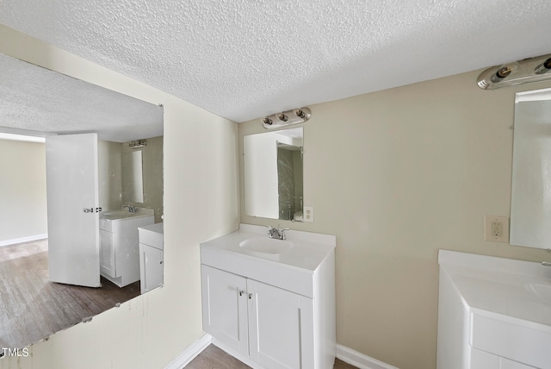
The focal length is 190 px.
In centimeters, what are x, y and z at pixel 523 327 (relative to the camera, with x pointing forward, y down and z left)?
(72, 54, -94)

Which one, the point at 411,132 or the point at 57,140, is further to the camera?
the point at 411,132

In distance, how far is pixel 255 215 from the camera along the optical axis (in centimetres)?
193

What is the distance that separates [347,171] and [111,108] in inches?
63.1

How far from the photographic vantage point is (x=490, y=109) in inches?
42.3

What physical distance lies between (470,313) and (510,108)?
1.08 m

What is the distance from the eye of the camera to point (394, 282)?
4.33 feet

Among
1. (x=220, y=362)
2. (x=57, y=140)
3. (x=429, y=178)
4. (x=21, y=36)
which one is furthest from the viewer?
(x=220, y=362)

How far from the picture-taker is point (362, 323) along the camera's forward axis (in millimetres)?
1430

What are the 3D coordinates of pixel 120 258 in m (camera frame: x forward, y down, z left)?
(1.18, 0.46, 0.96)

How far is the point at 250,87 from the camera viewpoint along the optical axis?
1.27 meters

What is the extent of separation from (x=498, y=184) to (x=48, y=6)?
2.18 meters

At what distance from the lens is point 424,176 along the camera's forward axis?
1229 mm

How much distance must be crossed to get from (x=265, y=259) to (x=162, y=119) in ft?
3.96

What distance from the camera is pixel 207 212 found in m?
1.67

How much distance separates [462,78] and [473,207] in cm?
77

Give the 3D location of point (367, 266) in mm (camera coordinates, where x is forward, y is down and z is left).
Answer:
(1409, 609, -679)

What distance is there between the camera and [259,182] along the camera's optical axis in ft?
6.34

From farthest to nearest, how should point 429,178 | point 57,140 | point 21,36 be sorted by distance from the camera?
point 429,178 → point 57,140 → point 21,36

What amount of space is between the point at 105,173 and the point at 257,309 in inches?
50.7

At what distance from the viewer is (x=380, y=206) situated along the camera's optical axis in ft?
4.45

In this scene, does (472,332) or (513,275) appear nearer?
(472,332)

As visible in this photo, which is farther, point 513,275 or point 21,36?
point 513,275
